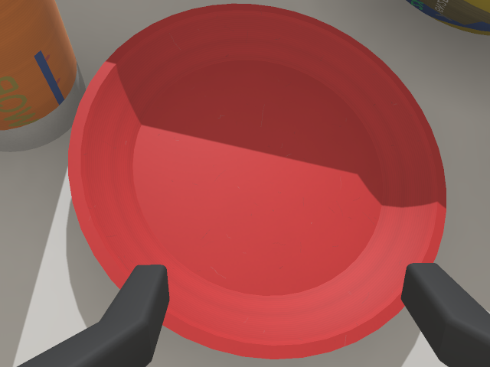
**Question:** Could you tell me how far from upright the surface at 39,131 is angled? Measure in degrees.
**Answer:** 0

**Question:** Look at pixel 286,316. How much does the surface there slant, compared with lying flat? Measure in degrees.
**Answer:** 39

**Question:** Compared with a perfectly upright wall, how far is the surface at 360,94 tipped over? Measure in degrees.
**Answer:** 52

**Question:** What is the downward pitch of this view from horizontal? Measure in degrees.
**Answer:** 66

